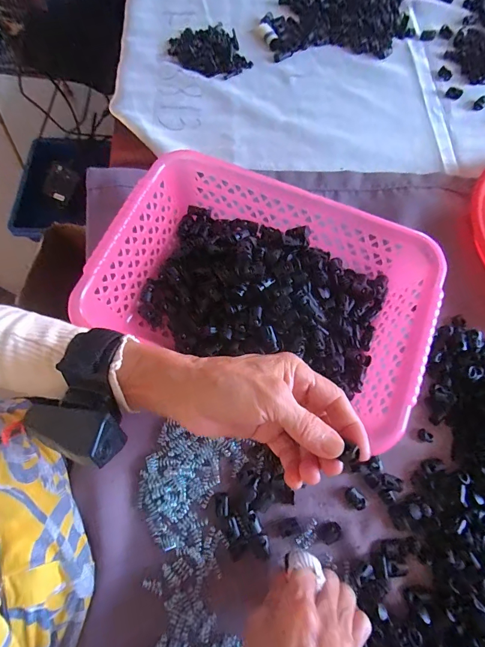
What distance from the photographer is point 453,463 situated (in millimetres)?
334

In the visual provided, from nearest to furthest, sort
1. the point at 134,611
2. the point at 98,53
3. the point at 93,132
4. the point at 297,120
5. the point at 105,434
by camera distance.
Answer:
the point at 105,434 → the point at 134,611 → the point at 297,120 → the point at 98,53 → the point at 93,132

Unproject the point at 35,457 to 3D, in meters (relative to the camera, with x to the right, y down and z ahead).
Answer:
(-0.185, 0.119, 0.307)

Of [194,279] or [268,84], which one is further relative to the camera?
[268,84]

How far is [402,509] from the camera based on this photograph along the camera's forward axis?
0.33 m

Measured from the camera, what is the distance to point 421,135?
0.47 metres

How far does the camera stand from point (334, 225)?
0.36 metres

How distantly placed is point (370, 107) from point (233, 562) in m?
0.57

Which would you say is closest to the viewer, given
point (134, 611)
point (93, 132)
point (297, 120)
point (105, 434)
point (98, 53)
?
point (105, 434)

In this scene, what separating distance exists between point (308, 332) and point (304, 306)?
0.084ft

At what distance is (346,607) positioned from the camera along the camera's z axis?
10.35 inches

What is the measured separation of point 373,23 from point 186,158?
406 mm

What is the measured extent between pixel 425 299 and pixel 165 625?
36.9cm

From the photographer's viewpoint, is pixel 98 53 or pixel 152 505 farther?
pixel 98 53

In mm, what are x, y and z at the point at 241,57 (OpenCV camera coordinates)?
(-1, -390, 505)

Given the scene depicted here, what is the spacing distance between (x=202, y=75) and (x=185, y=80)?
2.7 centimetres

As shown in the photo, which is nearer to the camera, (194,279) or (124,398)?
(124,398)

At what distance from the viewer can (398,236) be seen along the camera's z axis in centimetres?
34.2

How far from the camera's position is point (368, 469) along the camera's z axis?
0.34m

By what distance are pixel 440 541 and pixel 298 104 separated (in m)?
0.54

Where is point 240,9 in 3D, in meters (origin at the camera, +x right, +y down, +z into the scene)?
(-0.003, -0.501, 0.551)

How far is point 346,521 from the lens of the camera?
1.067 ft

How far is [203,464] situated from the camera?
33.5cm
